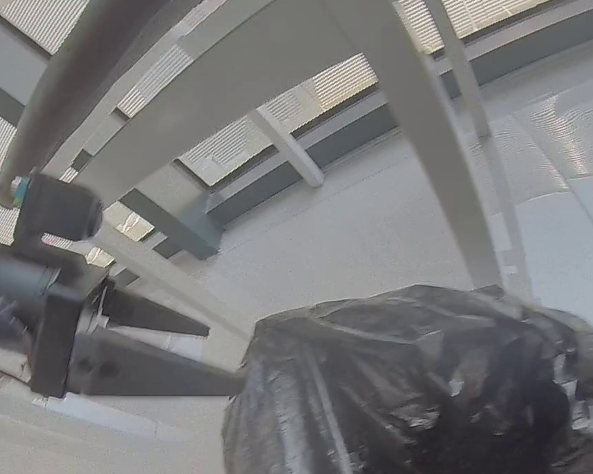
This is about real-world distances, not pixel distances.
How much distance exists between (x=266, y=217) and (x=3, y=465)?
5.178ft

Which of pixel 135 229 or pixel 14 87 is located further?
pixel 135 229

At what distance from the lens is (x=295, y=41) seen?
0.157 m

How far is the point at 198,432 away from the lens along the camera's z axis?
0.541 m

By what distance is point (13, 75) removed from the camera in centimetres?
53.4

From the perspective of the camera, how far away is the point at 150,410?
2.142 ft

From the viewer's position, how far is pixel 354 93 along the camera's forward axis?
741mm

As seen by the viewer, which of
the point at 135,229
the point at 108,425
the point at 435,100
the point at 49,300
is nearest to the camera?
the point at 49,300

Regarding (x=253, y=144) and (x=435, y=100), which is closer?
(x=435, y=100)

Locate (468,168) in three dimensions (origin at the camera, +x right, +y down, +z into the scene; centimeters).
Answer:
(9.6, -4.1, 19.5)

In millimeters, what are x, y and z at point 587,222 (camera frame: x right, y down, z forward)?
(361, -34, 384)

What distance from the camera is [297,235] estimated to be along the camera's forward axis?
2.291ft

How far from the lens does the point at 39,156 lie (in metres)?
0.216

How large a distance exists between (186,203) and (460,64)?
0.606 m

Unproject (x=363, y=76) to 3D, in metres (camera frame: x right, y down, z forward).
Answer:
(0.137, -0.330, 0.722)

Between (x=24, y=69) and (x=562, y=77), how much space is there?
963 mm

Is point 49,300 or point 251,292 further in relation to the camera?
point 251,292

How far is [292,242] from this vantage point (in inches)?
27.37

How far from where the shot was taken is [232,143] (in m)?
0.824

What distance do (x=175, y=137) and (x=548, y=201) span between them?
18.22 inches

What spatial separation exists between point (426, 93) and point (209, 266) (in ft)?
2.391

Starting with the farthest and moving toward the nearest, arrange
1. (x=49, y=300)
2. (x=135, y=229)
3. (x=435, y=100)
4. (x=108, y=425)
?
(x=135, y=229) > (x=108, y=425) > (x=435, y=100) > (x=49, y=300)

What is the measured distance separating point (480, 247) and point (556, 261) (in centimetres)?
23.6
